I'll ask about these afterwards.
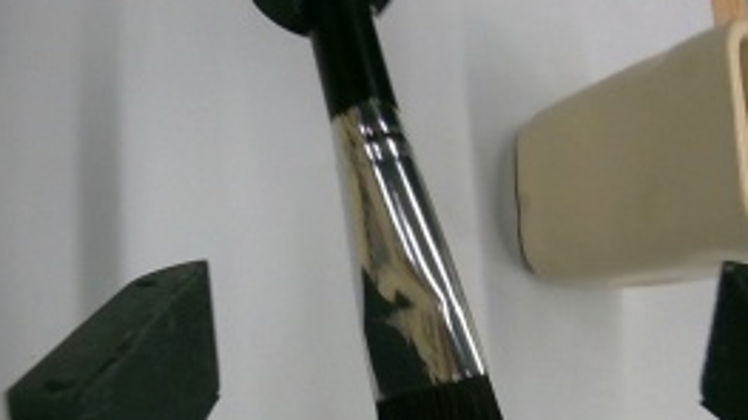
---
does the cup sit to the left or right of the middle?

right

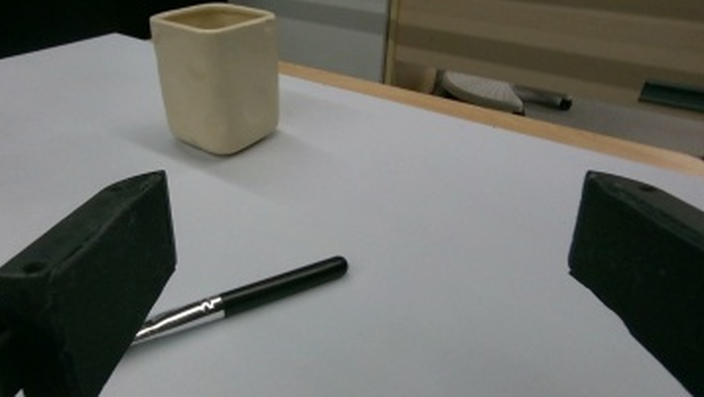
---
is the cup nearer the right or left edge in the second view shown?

left

